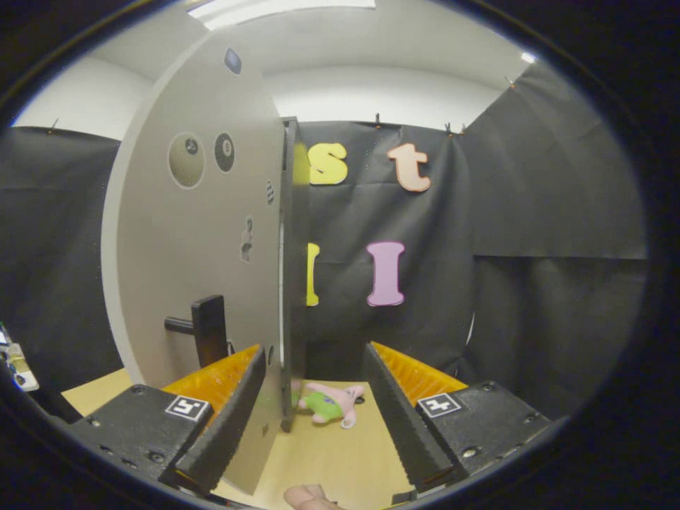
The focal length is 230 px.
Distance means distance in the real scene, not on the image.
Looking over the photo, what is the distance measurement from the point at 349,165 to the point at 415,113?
0.55m

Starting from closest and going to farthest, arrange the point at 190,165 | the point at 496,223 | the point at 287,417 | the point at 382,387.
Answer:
1. the point at 382,387
2. the point at 190,165
3. the point at 287,417
4. the point at 496,223

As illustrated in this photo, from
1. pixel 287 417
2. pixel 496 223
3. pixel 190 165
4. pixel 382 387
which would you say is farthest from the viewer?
pixel 496 223

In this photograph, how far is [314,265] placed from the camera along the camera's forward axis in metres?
0.96

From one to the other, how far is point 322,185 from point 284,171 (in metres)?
0.54

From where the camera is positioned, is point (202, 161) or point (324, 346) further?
point (324, 346)

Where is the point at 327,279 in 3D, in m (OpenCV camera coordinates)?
(-0.051, 0.117, 0.950)

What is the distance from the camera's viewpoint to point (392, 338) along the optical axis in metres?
0.92

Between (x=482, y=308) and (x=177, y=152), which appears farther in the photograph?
(x=482, y=308)

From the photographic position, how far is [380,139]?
0.93 m

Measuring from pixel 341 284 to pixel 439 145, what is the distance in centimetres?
88.0

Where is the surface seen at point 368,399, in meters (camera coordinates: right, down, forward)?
(0.137, 0.633, 0.702)

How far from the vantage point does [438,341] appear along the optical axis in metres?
0.88

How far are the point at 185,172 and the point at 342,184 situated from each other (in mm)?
860

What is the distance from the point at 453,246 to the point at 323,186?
63.5 cm

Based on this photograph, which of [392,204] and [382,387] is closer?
[382,387]

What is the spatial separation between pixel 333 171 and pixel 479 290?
34.56 inches

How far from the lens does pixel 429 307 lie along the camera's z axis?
0.90m

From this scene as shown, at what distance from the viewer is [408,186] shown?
0.91 meters

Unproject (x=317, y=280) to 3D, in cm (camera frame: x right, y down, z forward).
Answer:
(-9.3, 12.5, 95.6)

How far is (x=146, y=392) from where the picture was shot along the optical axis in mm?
51

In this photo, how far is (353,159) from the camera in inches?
37.10

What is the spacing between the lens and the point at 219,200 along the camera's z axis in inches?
8.17
